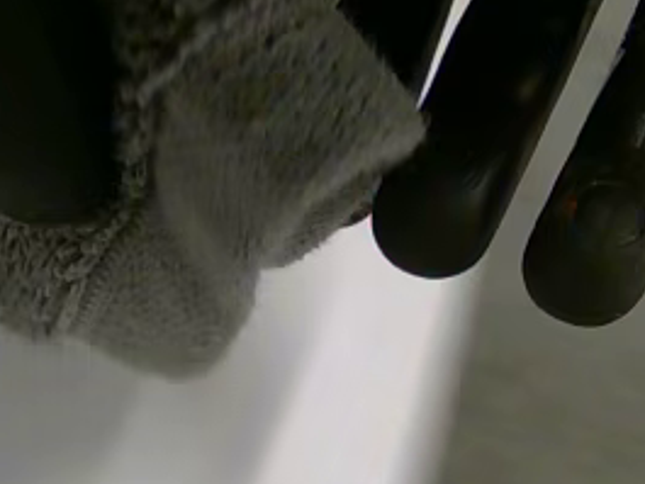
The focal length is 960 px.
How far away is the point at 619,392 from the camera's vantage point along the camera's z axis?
81.1 centimetres

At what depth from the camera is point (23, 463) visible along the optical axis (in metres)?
0.17

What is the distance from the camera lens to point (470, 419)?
87.2 centimetres

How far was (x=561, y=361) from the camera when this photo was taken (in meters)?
0.81

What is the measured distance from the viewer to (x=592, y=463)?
0.86 m

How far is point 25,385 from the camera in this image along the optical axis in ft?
0.58

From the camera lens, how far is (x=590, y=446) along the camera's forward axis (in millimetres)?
851

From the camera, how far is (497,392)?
2.778 ft

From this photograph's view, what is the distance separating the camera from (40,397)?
18.0 centimetres
